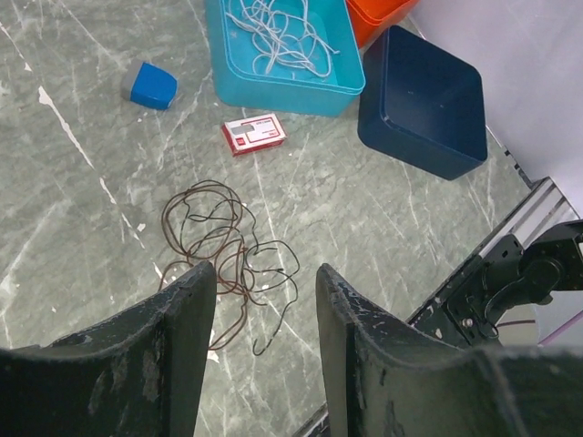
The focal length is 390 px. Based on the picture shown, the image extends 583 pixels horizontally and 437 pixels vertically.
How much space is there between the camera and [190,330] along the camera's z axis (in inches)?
4.29

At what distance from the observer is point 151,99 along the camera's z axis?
0.417 m

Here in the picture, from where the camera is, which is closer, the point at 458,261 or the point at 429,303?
the point at 429,303

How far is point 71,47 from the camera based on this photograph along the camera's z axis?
416 mm

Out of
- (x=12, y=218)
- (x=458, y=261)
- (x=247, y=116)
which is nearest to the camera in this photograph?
(x=12, y=218)

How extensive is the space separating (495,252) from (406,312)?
19.5 cm

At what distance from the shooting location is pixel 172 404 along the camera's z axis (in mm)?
91

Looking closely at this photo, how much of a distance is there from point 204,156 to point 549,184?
62.5 centimetres

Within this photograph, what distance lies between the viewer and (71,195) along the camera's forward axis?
0.368 metres

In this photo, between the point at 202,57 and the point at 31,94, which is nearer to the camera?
the point at 31,94

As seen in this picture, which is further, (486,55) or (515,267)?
(486,55)

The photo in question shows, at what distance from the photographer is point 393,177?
55.6 centimetres

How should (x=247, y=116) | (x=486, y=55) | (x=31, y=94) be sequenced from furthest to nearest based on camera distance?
(x=486, y=55) → (x=247, y=116) → (x=31, y=94)

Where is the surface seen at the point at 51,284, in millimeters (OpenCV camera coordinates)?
(-211, 58, 338)

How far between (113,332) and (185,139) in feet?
1.265

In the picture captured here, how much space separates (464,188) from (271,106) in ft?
1.082

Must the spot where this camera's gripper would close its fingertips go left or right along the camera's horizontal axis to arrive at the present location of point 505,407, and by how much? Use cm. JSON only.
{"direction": "right", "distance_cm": 2.7}

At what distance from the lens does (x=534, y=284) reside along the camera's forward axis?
465 mm

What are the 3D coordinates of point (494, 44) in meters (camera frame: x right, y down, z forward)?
(0.349, -0.301, 0.682)

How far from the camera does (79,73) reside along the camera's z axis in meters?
0.410

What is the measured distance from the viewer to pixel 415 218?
0.549 m

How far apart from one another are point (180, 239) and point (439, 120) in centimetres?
46.4

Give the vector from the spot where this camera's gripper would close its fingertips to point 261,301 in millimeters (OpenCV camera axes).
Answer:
(-22, 70, 266)

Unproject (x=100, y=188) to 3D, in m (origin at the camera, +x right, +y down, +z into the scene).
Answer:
(-0.188, -0.030, 0.382)

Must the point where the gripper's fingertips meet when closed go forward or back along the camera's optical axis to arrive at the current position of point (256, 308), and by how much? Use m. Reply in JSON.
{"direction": "forward", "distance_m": 0.261}

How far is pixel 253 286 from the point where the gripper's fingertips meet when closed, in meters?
0.275

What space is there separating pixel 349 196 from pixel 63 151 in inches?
12.93
